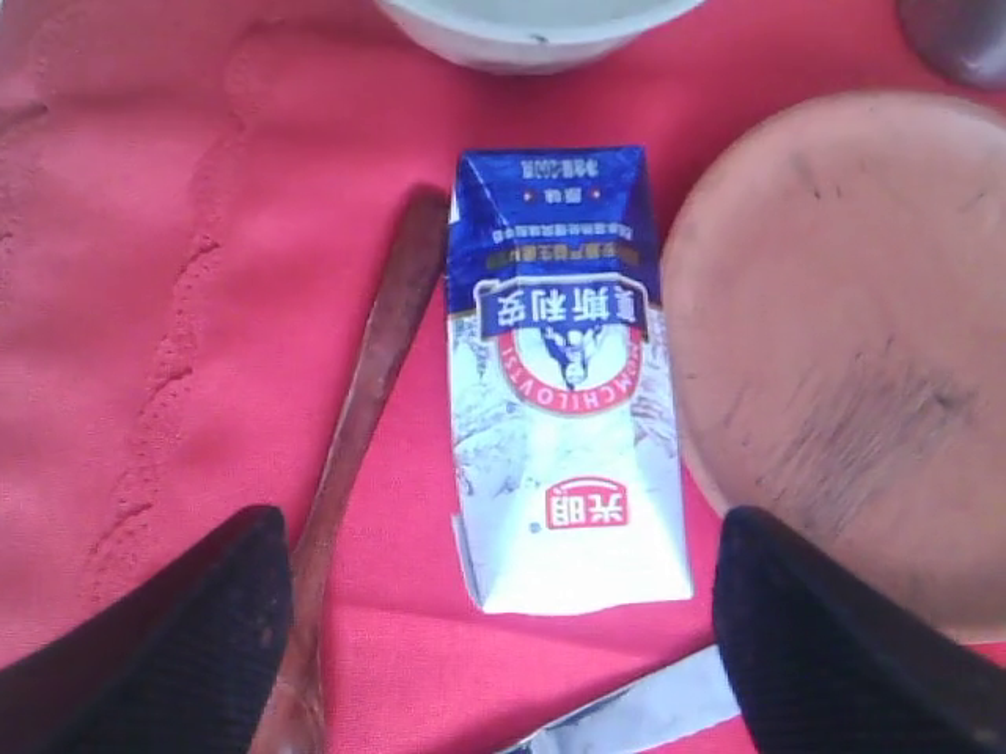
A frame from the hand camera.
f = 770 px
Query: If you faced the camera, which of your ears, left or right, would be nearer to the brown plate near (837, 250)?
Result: left
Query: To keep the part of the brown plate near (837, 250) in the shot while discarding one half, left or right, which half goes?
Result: left
